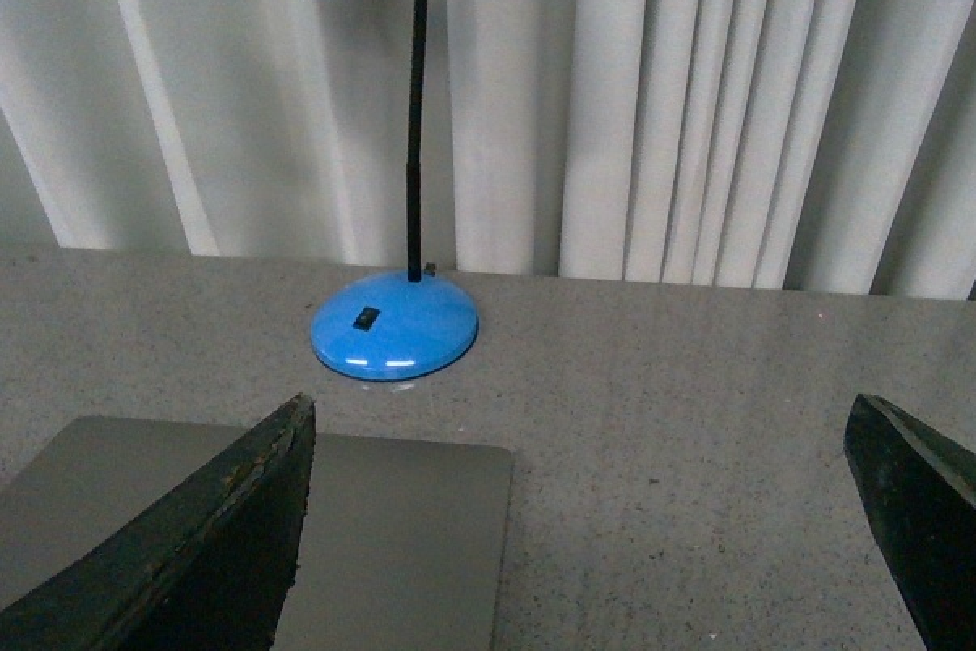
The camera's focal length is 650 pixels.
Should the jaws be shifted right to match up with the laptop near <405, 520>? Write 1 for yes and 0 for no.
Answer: 0
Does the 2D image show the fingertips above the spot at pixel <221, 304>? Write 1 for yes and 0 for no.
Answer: 0.
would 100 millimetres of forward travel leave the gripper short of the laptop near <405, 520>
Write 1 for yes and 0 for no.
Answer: 1
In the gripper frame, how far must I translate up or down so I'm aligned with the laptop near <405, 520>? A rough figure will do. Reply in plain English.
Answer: Target offset 247 millimetres down.
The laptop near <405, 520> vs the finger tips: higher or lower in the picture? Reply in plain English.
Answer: The laptop near <405, 520> is lower in the picture.
